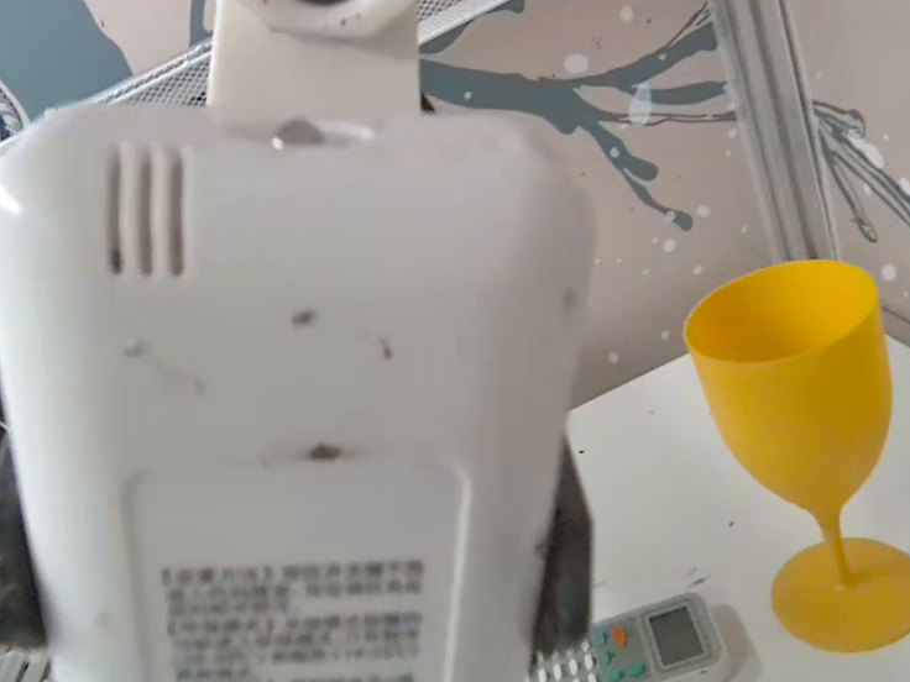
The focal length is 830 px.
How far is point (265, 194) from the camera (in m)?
0.07
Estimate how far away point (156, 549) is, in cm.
7.6
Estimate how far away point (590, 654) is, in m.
0.46
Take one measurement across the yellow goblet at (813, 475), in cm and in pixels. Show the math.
Physical size ≈ 18.6 cm
Edges: (772, 267), (849, 653)
Size in the image = √((849 − 772)² + (653 − 267)²) = 394 px
